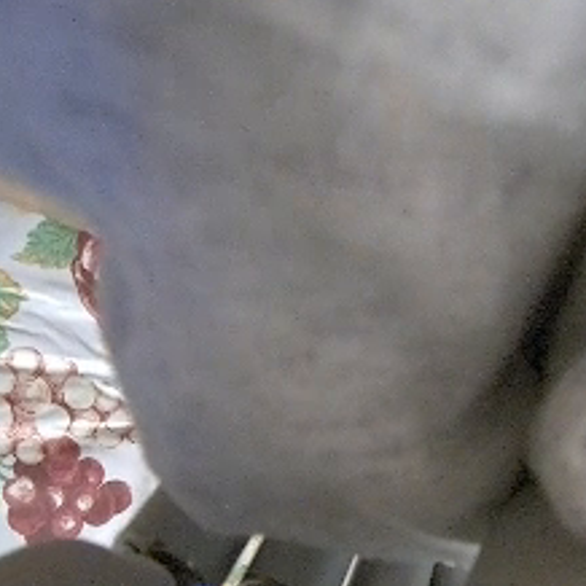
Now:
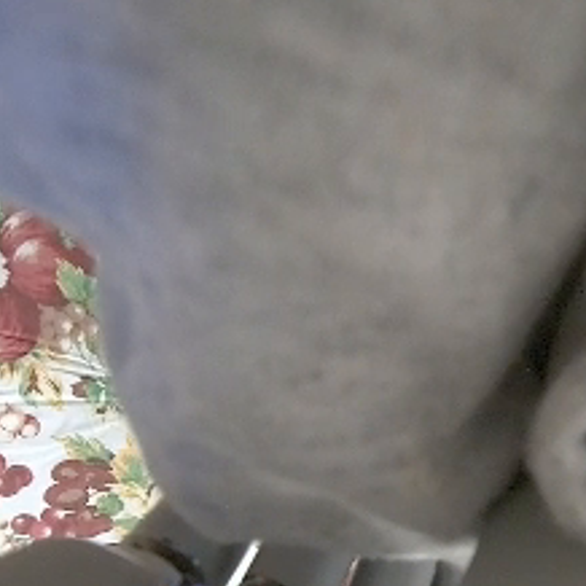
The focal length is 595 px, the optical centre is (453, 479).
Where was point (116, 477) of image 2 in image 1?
out of view
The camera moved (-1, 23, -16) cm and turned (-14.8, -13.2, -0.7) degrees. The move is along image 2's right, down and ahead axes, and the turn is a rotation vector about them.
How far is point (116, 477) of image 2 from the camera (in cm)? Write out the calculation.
In image 1: out of view, so can't triangulate
Depth by eye ≈ 55.1 cm
